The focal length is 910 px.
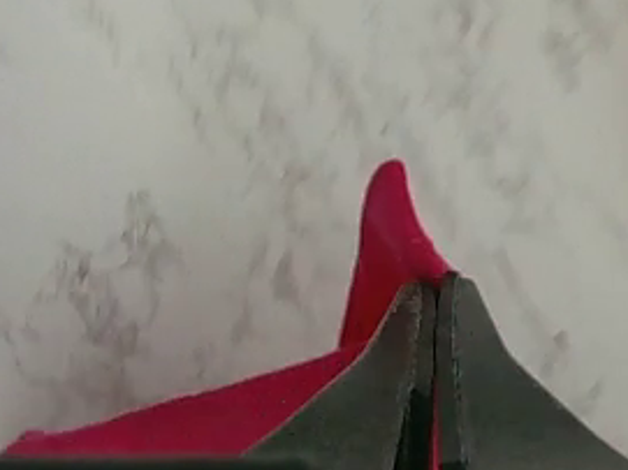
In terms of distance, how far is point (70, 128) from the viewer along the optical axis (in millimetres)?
524

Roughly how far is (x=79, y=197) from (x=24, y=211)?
0.095 feet

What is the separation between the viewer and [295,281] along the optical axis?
0.543 meters

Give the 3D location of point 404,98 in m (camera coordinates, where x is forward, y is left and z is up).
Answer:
(0.595, -0.060, 0.090)

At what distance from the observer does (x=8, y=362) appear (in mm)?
487

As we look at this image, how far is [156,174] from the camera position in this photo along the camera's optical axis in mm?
533

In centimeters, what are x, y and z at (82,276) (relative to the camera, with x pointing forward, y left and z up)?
(50.8, 12.1, -2.1)

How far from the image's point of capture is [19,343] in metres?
0.491

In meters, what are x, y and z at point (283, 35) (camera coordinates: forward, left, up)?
(0.578, 0.018, 0.127)

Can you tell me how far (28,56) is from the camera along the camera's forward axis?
1.726 feet

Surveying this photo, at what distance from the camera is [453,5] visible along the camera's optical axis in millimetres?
624

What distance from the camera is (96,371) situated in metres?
0.498

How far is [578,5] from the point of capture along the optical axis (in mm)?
660

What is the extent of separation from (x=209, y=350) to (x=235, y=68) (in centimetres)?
17.2

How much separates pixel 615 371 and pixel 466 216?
147 mm

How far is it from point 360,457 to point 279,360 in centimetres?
45.5
